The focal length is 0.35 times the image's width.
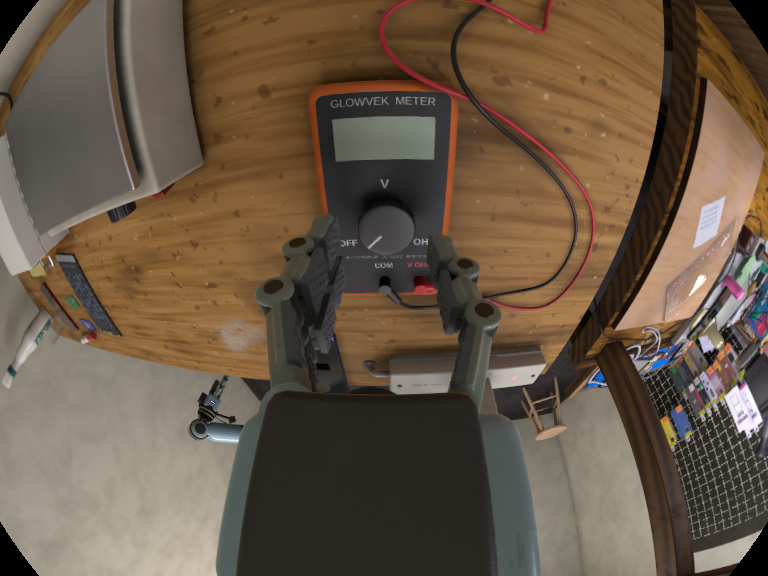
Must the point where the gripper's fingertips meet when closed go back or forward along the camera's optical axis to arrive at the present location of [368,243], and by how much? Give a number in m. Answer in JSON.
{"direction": "forward", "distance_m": 0.024}

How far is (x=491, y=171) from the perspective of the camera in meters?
0.177

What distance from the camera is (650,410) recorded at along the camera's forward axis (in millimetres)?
236

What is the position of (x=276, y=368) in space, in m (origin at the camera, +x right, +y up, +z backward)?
(-0.030, -0.023, -0.070)

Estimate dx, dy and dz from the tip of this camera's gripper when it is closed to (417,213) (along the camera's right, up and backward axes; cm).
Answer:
(2.1, 3.1, -2.5)

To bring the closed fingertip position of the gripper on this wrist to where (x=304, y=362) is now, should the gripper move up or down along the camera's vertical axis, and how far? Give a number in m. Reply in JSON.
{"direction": "down", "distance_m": 0.039}

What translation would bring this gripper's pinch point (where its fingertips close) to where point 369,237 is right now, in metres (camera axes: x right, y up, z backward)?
(-0.009, 0.015, -0.021)

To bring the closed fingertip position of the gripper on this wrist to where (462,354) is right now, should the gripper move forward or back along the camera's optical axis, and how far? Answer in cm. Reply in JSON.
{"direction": "back", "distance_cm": 6.0}

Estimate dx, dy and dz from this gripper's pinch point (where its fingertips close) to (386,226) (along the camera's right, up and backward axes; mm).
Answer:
(1, 20, -16)

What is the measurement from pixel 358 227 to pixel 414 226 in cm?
3.4

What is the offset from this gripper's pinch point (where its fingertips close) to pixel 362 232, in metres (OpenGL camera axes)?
(-0.014, 0.017, -0.019)

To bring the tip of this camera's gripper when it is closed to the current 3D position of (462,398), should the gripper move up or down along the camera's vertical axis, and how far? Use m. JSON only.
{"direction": "down", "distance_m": 0.032}

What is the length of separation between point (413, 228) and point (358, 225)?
33 mm

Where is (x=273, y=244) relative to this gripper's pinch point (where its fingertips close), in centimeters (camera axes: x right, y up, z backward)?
(-9.7, 2.1, -7.6)

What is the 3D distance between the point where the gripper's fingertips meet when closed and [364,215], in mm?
31

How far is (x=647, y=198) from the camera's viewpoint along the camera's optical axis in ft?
0.716

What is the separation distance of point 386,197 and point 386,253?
0.118ft

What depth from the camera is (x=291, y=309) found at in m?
0.087

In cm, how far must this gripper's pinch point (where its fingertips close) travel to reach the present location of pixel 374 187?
4.8

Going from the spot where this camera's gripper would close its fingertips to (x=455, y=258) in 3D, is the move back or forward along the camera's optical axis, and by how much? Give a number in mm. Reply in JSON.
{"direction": "back", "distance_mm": 19}
